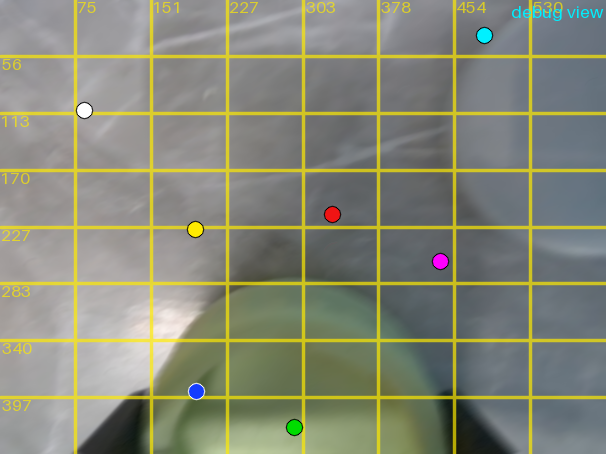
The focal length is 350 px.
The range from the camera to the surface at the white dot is 101 mm.
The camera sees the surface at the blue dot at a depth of 86 mm.
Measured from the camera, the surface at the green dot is 87 mm away.
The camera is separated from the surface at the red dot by 99 mm.
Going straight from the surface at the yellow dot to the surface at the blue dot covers 42 mm.
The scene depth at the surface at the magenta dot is 99 mm.
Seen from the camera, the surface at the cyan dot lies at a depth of 85 mm.
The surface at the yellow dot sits 105 mm from the camera.
